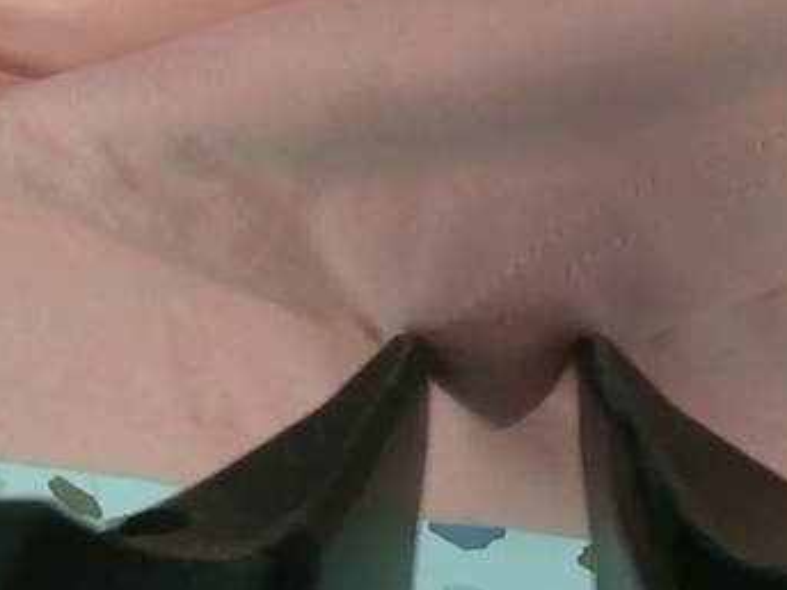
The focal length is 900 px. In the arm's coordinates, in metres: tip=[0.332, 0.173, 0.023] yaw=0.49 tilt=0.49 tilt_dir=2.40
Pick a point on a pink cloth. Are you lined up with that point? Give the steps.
Pink cloth: at (223, 37)
Going straight down, the gripper lands at: (499, 355)
Offset right in the picture ≈ -0.039 m
Offset up in the picture ≈ 0.052 m
Picture right, in the arm's axes = (cos(yaw), sin(yaw)) = (cos(0.49), sin(0.49)) = (0.882, 0.471)
Picture up, in the arm's axes = (-sin(yaw), cos(yaw)) = (-0.471, 0.882)
Move = offset right × picture right + offset up × picture up = -0.039 × (0.882, 0.471) + 0.052 × (-0.471, 0.882) = (-0.059, 0.027) m
Goal = tip + move = (0.332, 0.173) + (-0.059, 0.027) = (0.273, 0.200) m
Length of the move = √((-0.059)² + 0.027²) = 0.065 m
Lined up (within 0.02 m)? 0.065 ≥ 0.02, so no
